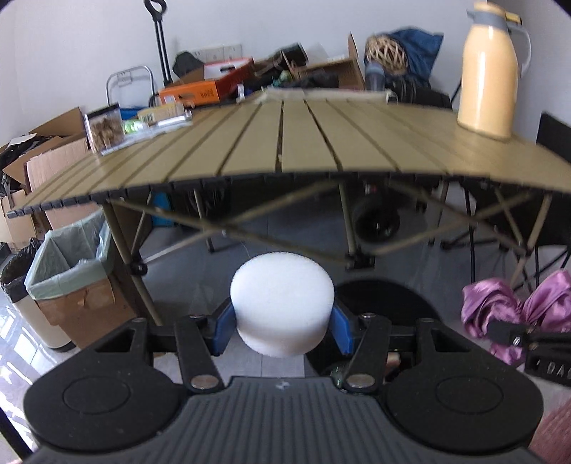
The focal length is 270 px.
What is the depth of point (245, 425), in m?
0.045
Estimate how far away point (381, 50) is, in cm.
90.1
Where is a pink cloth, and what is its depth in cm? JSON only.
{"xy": [488, 300], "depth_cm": 16.0}
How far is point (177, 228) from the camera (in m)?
1.109
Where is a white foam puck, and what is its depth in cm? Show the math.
Position in the image: (282, 295)
Edge pixels: (235, 313), (334, 294)
Apparent span = sqrt((334 - 235)**2 + (313 - 294)**2) = 101 px
True span ~ 5.0 cm
Distance = focal length * true span / apparent span = 270 * 5.0 / 101 = 13.4 cm
